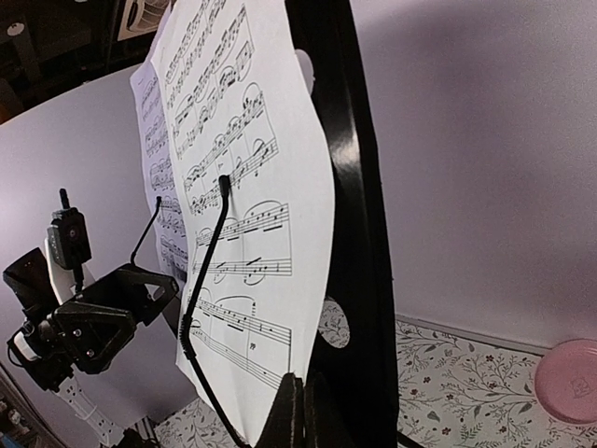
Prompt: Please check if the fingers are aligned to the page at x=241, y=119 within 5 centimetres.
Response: No.

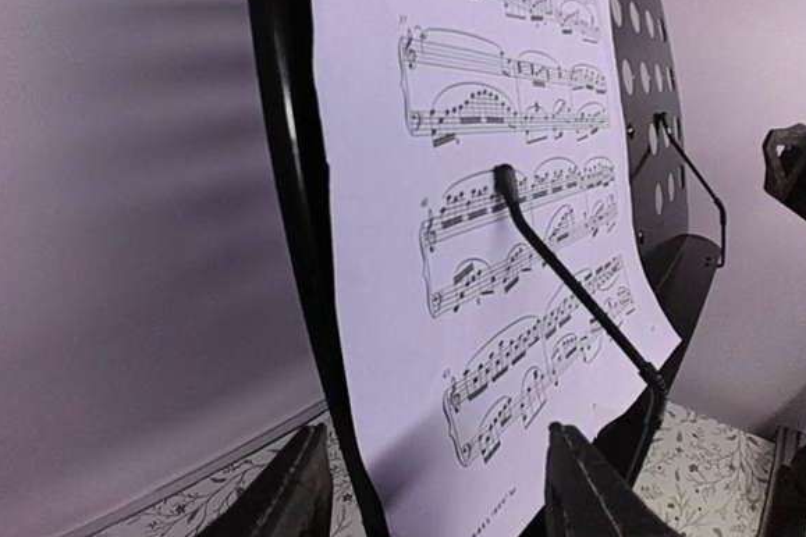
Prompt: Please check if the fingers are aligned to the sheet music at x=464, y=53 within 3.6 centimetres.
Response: No.

